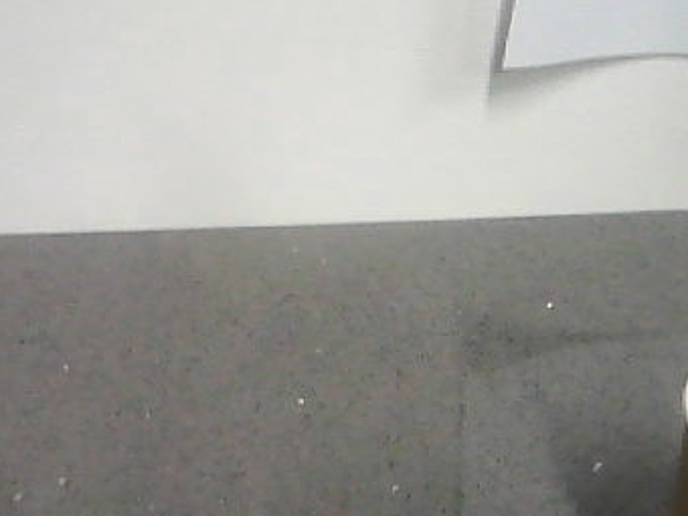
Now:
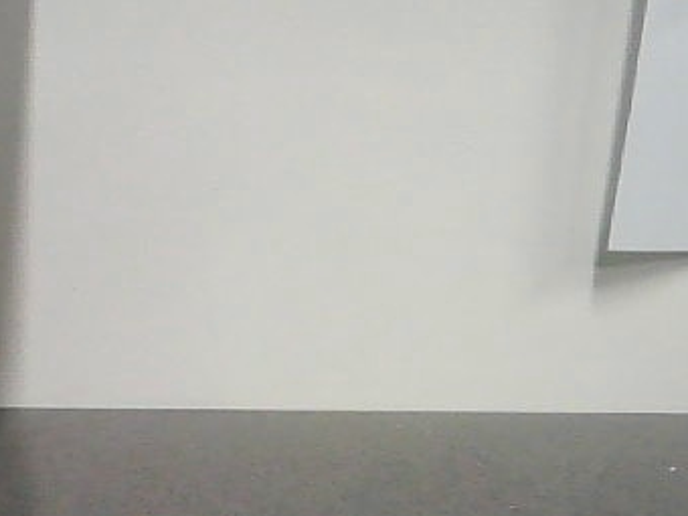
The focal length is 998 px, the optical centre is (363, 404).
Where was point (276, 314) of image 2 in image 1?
[160, 133]
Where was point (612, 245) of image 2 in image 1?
[506, 64]
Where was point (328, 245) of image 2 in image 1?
[210, 60]
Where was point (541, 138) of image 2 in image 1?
out of view
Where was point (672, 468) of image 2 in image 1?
[550, 303]
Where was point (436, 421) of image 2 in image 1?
[329, 241]
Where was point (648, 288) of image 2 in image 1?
[543, 94]
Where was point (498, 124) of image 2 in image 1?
out of view
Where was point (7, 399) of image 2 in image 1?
out of view
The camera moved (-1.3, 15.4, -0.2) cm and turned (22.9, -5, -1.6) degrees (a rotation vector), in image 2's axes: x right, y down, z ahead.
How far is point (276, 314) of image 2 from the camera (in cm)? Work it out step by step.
Same point in image 1: (160, 133)
Lens distortion: small
With the camera's turn undone = (160, 133) rotated by (-22.9, 5, 1.6) degrees = (256, 536)
Disparity in y = 536 − 314 = 222 px
Pixels from centre = 536 − 404 = 132 px
Depth = (focal length × move down − pixels from centre × move ahead) ÷ disparity = (998 × 15.4 − 132 × (-0.2)) ÷ 222 = (15369.2 − (-26.4)) ÷ 222 = 15395.6 ÷ 222 = 69.3 cm
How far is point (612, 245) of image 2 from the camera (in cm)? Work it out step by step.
Same point in image 1: (506, 64)
Lens distortion: small
With the camera's turn undone = (506, 64) rotated by (-22.9, 5, 1.6) degrees = (591, 479)
Disparity in y = 479 − 245 = 234 px
Pixels from centre = 479 − 404 = 75 px
Depth = (focal length × move down − pixels from centre × move ahead) ÷ disparity = (998 × 15.4 − 75 × (-0.2)) ÷ 234 = (15369.2 − (-15)) ÷ 234 = 15384.2 ÷ 234 = 65.7 cm
